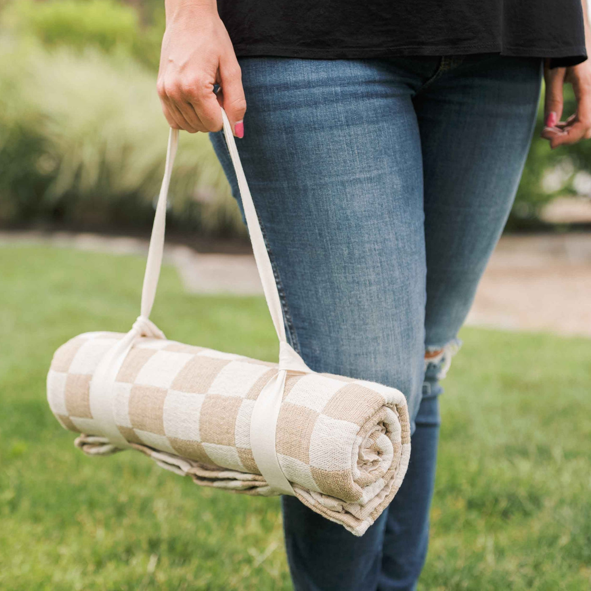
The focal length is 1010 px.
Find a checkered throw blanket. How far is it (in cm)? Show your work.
Location: (215, 424)
Opposite edges: (50, 373), (408, 462)
Span in the image = sqrt((408 - 50)^2 + (462 - 373)^2) = 369 px
Real span ≈ 35.6 cm
Distance from the camera = focal length * real span / span in the image = 1010 * 35.6 / 369 = 97.4 cm
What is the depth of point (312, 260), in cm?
99.4
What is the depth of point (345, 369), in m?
1.009
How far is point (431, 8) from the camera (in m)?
0.959
